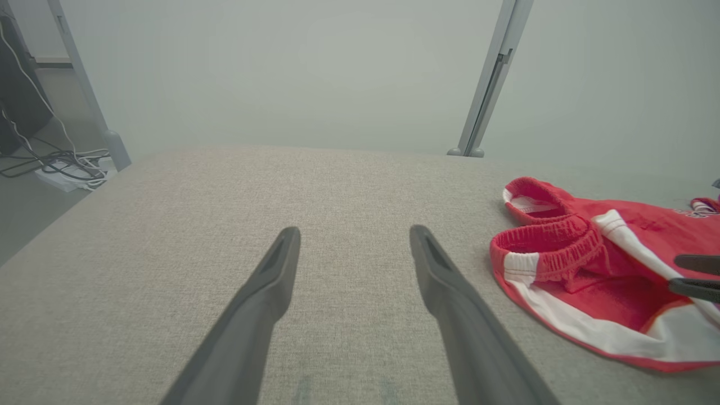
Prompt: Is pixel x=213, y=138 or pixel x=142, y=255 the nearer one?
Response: pixel x=142, y=255

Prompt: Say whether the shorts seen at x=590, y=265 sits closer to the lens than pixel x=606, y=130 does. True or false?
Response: True

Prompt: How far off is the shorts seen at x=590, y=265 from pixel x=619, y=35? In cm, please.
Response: 74.8

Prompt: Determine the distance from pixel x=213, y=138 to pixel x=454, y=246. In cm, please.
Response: 69.7

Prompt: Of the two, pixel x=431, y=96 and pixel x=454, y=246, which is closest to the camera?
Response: pixel x=454, y=246

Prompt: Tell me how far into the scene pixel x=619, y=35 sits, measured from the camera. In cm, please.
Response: 61.9

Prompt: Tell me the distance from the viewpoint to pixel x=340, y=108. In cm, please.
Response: 69.6

